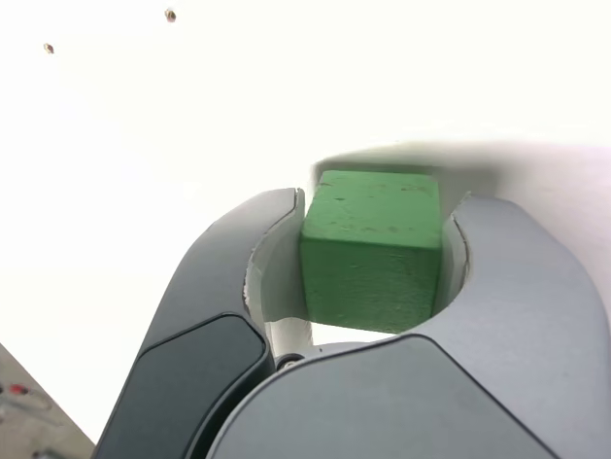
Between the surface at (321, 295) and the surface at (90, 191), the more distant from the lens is the surface at (90, 191).
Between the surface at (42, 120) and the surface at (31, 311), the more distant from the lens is the surface at (31, 311).
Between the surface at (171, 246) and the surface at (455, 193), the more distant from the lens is the surface at (171, 246).
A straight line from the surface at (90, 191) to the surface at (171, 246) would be 2 in long.
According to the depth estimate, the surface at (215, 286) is 3 in from the camera.
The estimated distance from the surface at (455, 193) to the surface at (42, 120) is 7 in.
